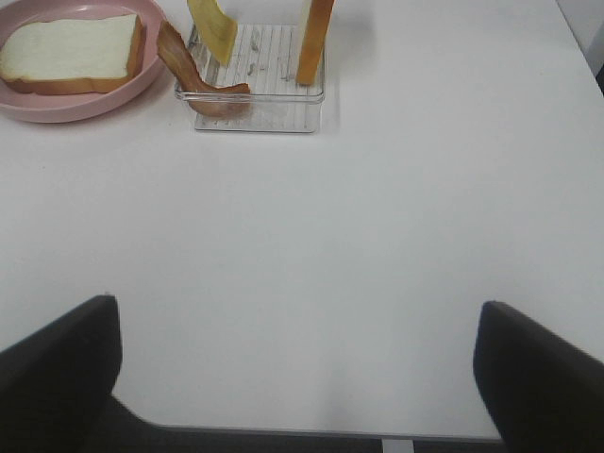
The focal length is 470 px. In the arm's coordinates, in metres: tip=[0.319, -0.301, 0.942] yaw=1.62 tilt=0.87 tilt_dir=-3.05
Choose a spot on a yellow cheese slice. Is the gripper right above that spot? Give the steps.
Yellow cheese slice: at (217, 28)
Where the gripper would land: (313, 417)
Error right in the image ≈ -0.093 m
Error up in the image ≈ 0.377 m
Image right, in the arm's axes = (cos(yaw), sin(yaw)) = (cos(1.62), sin(1.62)) = (-0.049, 0.999)
Image up, in the arm's axes = (-sin(yaw), cos(yaw)) = (-0.999, -0.049)
Move = error right · image right + error up · image up = -0.093 · (-0.049, 0.999) + 0.377 · (-0.999, -0.049) = (-0.372, -0.111) m
Target = tip + move = (0.319, -0.301) + (-0.372, -0.111) = (-0.053, -0.412) m
Distance to move = √((-0.372)² + (-0.111)²) = 0.388 m
Lined up (within 0.02 m)? 0.388 ≥ 0.02, so no
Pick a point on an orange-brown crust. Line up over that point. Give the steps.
Orange-brown crust: at (70, 85)
Where the gripper would land: (313, 417)
Error right in the image ≈ -0.231 m
Error up in the image ≈ 0.303 m
Image right, in the arm's axes = (cos(yaw), sin(yaw)) = (cos(1.62), sin(1.62)) = (-0.049, 0.999)
Image up, in the arm's axes = (-sin(yaw), cos(yaw)) = (-0.999, -0.049)
Move = error right · image right + error up · image up = -0.231 · (-0.049, 0.999) + 0.303 · (-0.999, -0.049) = (-0.291, -0.246) m
Target = tip + move = (0.319, -0.301) + (-0.291, -0.246) = (0.028, -0.547) m
Distance to move = √((-0.291)² + (-0.246)²) = 0.381 m
Already lined up (within 0.02 m)? 0.381 ≥ 0.02, so no
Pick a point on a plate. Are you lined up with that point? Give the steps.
Plate: at (34, 108)
Where the gripper would land: (313, 417)
Error right in the image ≈ -0.246 m
Error up in the image ≈ 0.260 m
Image right, in the arm's axes = (cos(yaw), sin(yaw)) = (cos(1.62), sin(1.62)) = (-0.049, 0.999)
Image up, in the arm's axes = (-sin(yaw), cos(yaw)) = (-0.999, -0.049)
Move = error right · image right + error up · image up = -0.246 · (-0.049, 0.999) + 0.260 · (-0.999, -0.049) = (-0.248, -0.258) m
Target = tip + move = (0.319, -0.301) + (-0.248, -0.258) = (0.071, -0.559) m
Distance to move = √((-0.248)² + (-0.258)²) = 0.358 m
Lined up (within 0.02 m)? 0.358 ≥ 0.02, so no
